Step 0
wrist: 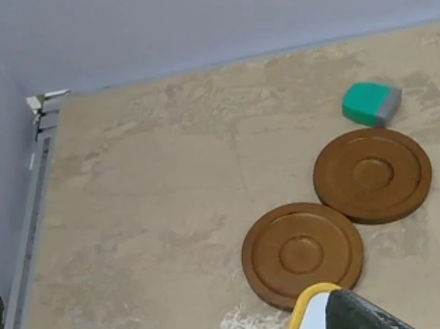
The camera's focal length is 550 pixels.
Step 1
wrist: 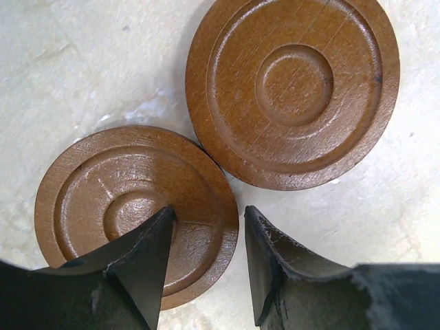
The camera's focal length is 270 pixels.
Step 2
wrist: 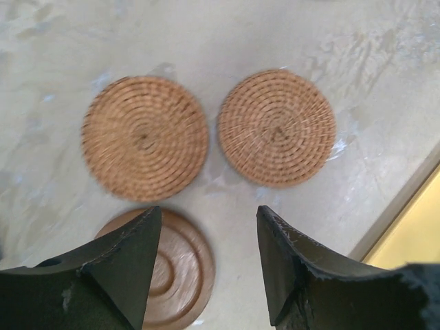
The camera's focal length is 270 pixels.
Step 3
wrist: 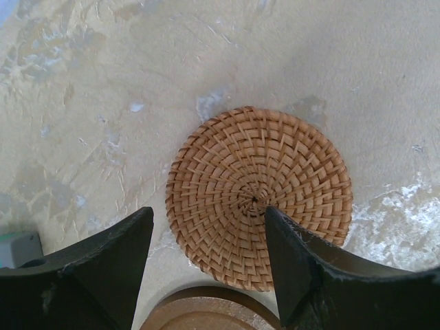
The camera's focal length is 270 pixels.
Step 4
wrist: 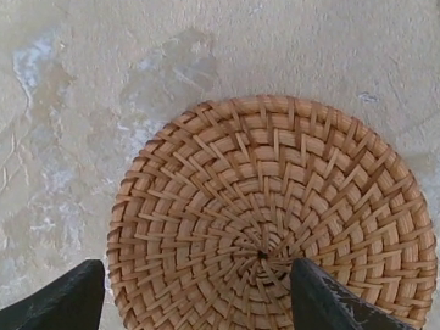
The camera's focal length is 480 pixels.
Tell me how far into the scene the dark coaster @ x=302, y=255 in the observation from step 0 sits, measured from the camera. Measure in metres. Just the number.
0.497
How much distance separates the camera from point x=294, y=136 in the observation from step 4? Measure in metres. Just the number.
0.146
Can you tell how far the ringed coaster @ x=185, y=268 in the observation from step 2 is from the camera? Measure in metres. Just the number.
0.230
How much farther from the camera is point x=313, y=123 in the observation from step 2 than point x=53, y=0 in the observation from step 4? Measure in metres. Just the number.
0.059
